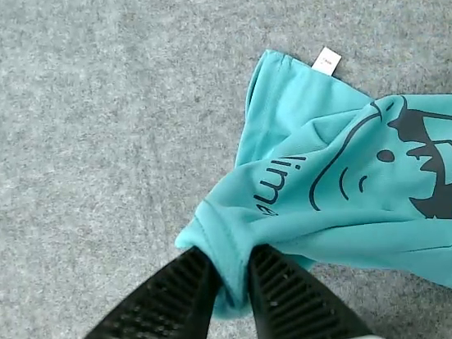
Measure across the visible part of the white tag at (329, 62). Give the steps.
Physical size ≈ 1.6 cm
Edges: (317, 56), (337, 67)
Size in the image = √((337 − 317)² + (67 − 56)²) = 23 px
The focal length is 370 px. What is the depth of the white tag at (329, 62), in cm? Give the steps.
Depth = focal length × physical size ÷ size in the image = 370 × 1.6 ÷ 23 = 25.7 cm
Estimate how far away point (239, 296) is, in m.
0.123
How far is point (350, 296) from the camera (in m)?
0.244
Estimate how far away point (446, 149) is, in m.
0.223
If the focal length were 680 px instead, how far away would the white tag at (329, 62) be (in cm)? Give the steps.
Depth = focal length × physical size ÷ size in the image = 680 × 1.6 ÷ 23 = 47.3 cm
